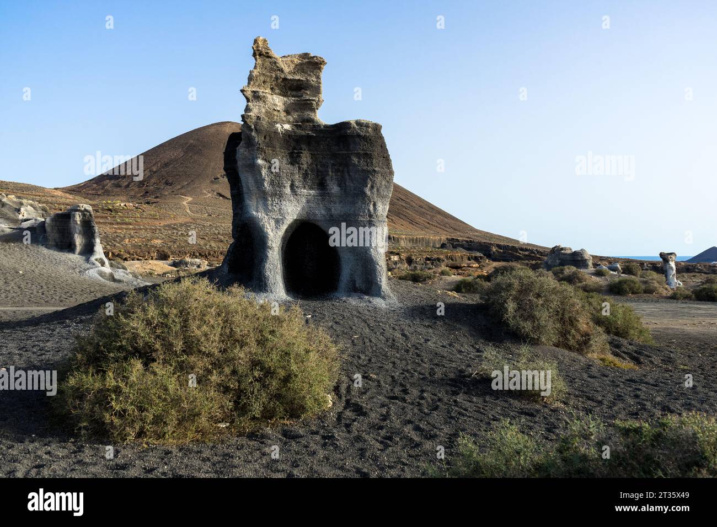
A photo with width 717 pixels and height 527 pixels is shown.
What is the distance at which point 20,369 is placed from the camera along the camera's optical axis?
24.5 ft

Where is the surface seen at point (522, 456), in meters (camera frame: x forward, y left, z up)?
(4.14, -1.30, -1.53)

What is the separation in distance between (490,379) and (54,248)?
78.3 ft

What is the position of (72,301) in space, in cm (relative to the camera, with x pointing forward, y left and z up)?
(1877, 1027, -138)

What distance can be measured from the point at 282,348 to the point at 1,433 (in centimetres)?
300

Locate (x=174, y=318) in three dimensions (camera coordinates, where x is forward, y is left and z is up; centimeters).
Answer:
(602, 212, -63)

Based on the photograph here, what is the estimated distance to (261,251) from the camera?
37.2 feet

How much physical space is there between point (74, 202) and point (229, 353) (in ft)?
190

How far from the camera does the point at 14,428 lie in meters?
5.52

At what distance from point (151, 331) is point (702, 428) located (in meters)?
5.31

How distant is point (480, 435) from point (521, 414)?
1.21 meters

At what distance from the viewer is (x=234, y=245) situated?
518 inches

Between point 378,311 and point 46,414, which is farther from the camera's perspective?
point 378,311

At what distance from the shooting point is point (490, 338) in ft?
35.7

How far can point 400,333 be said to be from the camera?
1039 cm

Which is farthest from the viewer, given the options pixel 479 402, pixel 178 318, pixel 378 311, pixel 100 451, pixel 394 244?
pixel 394 244

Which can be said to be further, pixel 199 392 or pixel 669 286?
pixel 669 286

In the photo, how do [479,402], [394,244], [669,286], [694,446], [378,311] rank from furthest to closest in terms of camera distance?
[394,244] → [669,286] → [378,311] → [479,402] → [694,446]

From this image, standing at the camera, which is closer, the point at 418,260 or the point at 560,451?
the point at 560,451

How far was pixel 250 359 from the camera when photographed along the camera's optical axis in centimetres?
622

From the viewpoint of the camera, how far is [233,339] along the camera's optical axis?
632 cm

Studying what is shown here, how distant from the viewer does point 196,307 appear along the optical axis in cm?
623
